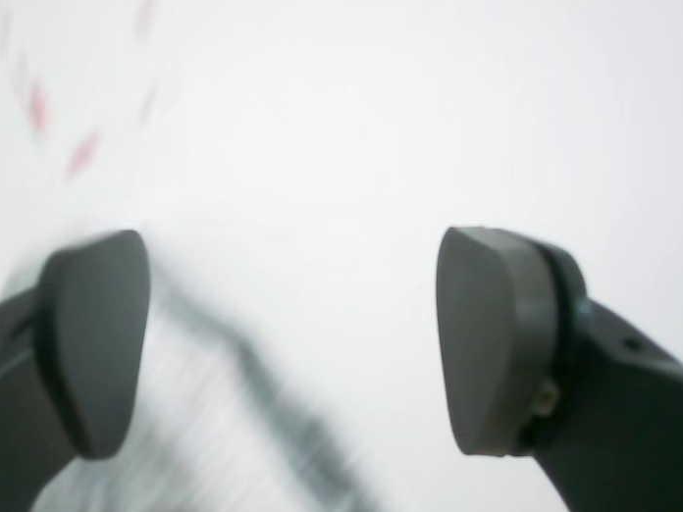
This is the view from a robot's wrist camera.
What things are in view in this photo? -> Two gripper fingers, a blurry pale grey area with a darker band along its edge, and a white background with a few small coloured marks.
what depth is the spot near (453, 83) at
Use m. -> From the look of it, the spot near (453, 83) is 0.200 m from the camera.
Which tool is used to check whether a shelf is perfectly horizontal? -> a spirit level
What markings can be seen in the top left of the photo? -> There are a few small, blurry pink or reddish streaks on a white background.
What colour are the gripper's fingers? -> dark grey
